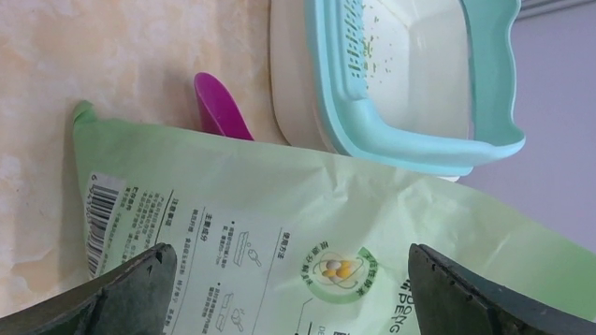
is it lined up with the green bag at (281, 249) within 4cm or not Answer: Nope.
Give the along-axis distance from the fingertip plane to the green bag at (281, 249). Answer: Around 60mm.
